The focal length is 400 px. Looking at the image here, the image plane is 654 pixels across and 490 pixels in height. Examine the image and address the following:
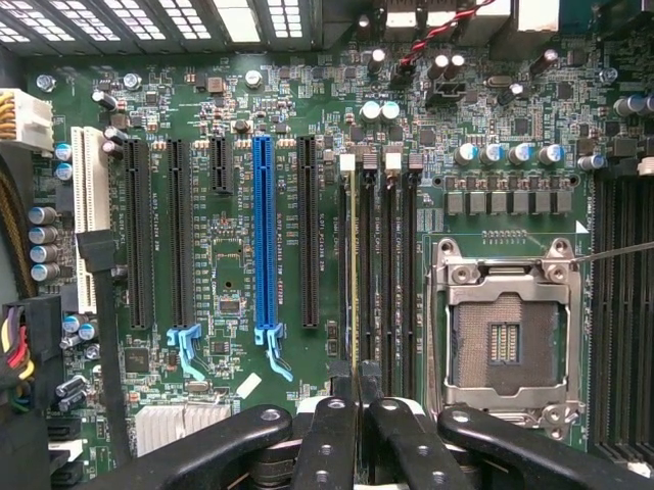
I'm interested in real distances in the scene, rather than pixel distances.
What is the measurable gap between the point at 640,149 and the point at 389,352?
0.517ft

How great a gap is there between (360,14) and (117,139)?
0.417 feet

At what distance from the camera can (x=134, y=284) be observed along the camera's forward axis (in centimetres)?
19.2

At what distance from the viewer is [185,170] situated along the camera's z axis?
19.2 cm

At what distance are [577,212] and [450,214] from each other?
6.3cm

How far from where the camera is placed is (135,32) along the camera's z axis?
0.567ft

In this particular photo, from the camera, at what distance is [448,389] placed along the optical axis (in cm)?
19.7

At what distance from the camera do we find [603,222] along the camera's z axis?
195 millimetres

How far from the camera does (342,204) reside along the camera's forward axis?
0.195m

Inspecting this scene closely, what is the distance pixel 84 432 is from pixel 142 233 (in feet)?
0.353

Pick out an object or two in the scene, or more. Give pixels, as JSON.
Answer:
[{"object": "ram", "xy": [353, 266]}]

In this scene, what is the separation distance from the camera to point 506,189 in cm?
19.5

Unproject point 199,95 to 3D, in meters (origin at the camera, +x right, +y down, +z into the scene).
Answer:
(-0.061, -0.075, 0.194)

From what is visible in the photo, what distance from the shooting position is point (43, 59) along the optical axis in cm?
19.3

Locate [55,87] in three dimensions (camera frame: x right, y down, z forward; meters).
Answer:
(-0.132, -0.079, 0.194)
